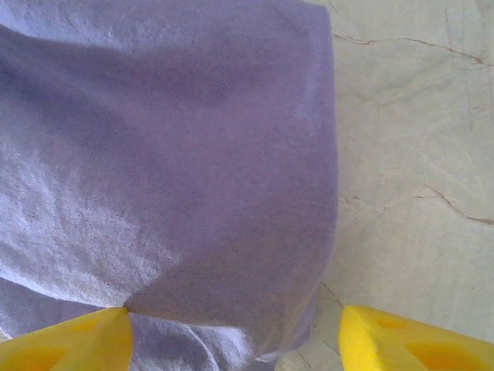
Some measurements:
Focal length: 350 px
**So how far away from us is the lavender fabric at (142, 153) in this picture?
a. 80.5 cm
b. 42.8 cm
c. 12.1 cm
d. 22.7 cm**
c

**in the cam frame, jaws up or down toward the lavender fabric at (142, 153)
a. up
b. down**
a

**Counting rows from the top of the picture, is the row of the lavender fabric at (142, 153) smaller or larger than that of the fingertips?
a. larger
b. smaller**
b

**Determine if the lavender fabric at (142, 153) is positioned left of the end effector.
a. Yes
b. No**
a

